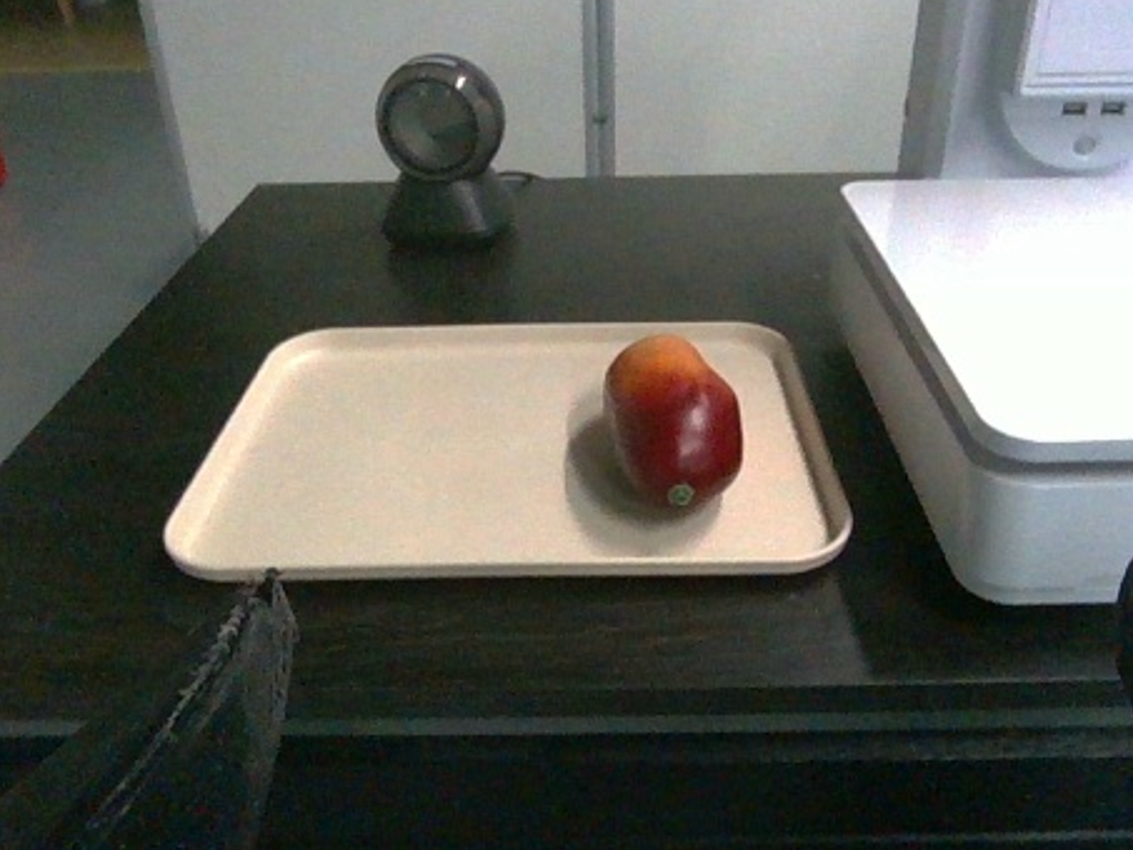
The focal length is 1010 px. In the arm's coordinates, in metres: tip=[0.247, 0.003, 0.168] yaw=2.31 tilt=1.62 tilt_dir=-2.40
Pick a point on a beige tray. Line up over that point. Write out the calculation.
Beige tray: at (411, 461)
Spot straight below the gripper: below the image
Error right in the image ~ -0.106 m
Error up in the image ~ 0.350 m
Image right, in the arm's axes = (cos(yaw), sin(yaw)) = (cos(2.31), sin(2.31)) = (-0.674, 0.739)
Image up, in the arm's axes = (-sin(yaw), cos(yaw)) = (-0.739, -0.674)
Move = error right * image right + error up * image up = -0.106 * (-0.674, 0.739) + 0.350 * (-0.739, -0.674) = (-0.187, -0.314) m
Target = tip + move = (0.247, 0.003) + (-0.187, -0.314) = (0.060, -0.311) m
Distance to move = sqrt((-0.187)**2 + (-0.314)**2) = 0.365 m
Lined up to begin with (within 0.02 m)? 0.365 >= 0.02, so no
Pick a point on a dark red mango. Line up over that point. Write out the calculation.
Dark red mango: at (671, 423)
Spot straight below the gripper: below the image
Error right in the image ~ 0.019 m
Error up in the image ~ 0.300 m
Image right, in the arm's axes = (cos(yaw), sin(yaw)) = (cos(2.31), sin(2.31)) = (-0.674, 0.739)
Image up, in the arm's axes = (-sin(yaw), cos(yaw)) = (-0.739, -0.674)
Move = error right * image right + error up * image up = 0.019 * (-0.674, 0.739) + 0.300 * (-0.739, -0.674) = (-0.235, -0.188) m
Target = tip + move = (0.247, 0.003) + (-0.235, -0.188) = (0.012, -0.185) m
Distance to move = sqrt((-0.235)**2 + (-0.188)**2) = 0.301 m
Lined up to begin with (within 0.02 m)? 0.301 >= 0.02, so no
